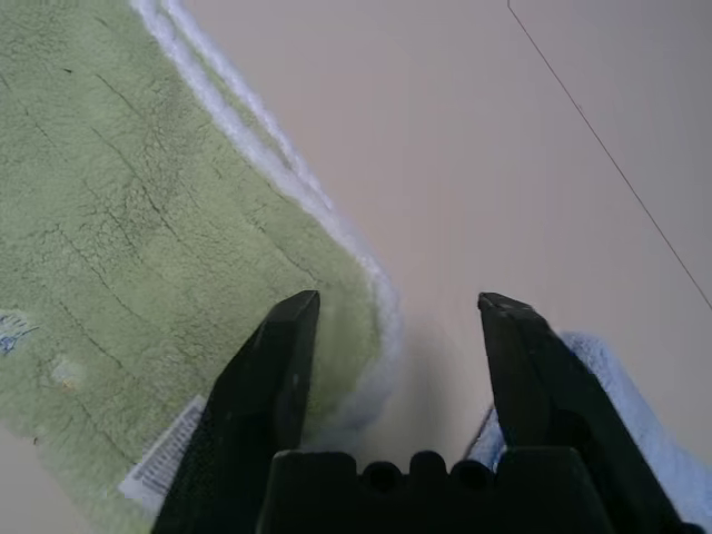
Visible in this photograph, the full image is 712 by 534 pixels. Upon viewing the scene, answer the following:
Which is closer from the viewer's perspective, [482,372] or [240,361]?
[240,361]

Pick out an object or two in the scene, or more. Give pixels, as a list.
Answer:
- folded blue towel [623,395]
- small white tag [165,458]

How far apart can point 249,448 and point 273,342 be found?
27 millimetres

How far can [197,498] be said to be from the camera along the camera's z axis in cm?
6.3

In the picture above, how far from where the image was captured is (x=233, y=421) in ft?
0.243

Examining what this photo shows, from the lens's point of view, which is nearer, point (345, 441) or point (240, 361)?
point (240, 361)

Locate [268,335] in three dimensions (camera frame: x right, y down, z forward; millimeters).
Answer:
(-18, 15, 96)

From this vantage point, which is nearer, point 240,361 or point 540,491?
point 540,491

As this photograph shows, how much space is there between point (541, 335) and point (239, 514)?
0.231 feet

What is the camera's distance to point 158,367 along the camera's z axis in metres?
0.127

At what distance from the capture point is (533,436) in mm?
86

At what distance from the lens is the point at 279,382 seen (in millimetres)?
82

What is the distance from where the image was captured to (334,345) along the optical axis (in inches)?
6.13

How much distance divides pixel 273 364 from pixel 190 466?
0.080 ft

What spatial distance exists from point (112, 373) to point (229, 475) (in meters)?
0.077

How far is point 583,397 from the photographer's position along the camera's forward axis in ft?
0.260

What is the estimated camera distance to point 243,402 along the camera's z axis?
78mm

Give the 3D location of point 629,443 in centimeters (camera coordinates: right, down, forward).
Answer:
(4.6, 2.9, 7.2)
